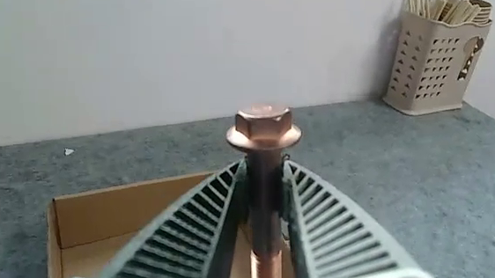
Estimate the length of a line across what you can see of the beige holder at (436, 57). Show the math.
True size ≈ 15.5 cm
Edge pixels: (426, 112), (445, 24)
Apparent size = sqrt((445 - 426)^2 + (112 - 24)^2) = 90 px
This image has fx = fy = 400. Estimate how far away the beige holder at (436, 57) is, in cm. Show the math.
Distance = focal length * true size / apparent size = 400 * 15.5 / 90 = 68.9 cm
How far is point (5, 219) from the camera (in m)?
0.352
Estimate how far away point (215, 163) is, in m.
0.470
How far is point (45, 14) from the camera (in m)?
0.408
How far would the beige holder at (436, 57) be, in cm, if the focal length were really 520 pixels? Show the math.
Distance = focal length * true size / apparent size = 520 * 15.5 / 90 = 89.6 cm
